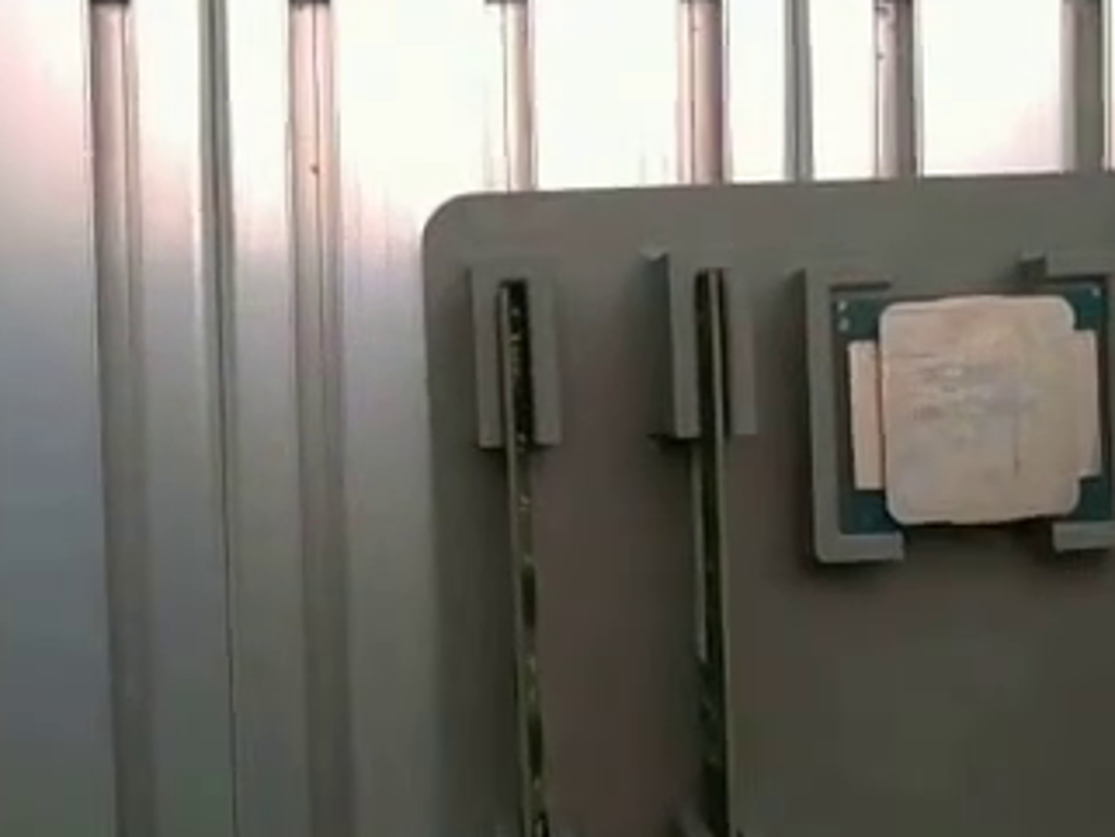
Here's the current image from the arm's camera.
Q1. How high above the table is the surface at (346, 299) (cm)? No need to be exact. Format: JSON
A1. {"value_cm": 0}

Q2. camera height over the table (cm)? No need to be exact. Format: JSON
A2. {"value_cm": 28}

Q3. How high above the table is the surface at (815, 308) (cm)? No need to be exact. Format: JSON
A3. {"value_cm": 2}

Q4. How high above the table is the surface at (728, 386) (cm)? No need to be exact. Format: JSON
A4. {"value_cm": 3}

